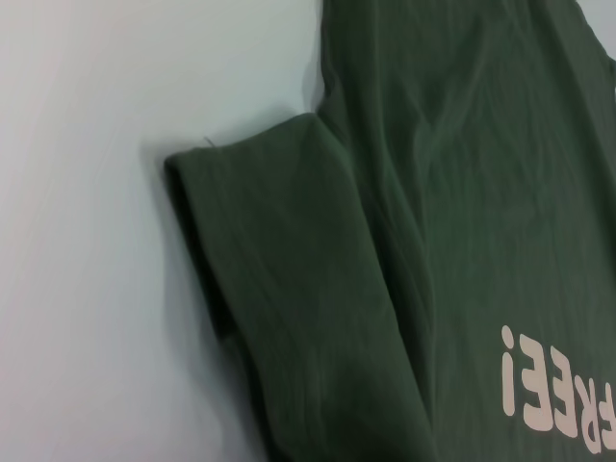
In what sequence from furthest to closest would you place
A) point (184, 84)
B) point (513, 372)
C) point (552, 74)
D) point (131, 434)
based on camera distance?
point (552, 74)
point (513, 372)
point (184, 84)
point (131, 434)

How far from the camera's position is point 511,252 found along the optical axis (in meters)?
0.367

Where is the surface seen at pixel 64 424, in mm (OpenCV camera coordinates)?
(-58, 47, 145)

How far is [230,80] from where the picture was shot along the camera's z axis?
0.221m

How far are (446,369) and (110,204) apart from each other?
0.177 m

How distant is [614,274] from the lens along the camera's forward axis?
500 mm

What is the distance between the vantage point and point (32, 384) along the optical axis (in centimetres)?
14.2

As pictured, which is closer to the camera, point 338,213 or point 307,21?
point 338,213

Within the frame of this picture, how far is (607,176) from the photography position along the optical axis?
0.524 meters

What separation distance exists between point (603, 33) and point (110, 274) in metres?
0.774

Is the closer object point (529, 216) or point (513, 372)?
point (513, 372)

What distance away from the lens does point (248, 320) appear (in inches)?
7.46

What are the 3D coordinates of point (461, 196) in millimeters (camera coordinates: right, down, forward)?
(91, -22, 336)

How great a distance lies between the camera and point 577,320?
42.0 cm

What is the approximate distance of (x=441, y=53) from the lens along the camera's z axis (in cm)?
36.3

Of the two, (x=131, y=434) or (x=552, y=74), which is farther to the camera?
(x=552, y=74)

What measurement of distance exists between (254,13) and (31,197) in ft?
0.429

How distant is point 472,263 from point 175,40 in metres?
0.200

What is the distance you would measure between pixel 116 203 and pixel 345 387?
0.096 metres

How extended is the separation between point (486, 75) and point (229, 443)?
324 millimetres

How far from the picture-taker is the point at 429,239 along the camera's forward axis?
11.71 inches

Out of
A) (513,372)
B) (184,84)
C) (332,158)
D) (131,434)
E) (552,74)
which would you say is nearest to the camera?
(131,434)

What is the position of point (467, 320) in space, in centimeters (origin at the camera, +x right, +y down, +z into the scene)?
(8.5, 4.4, 30.4)
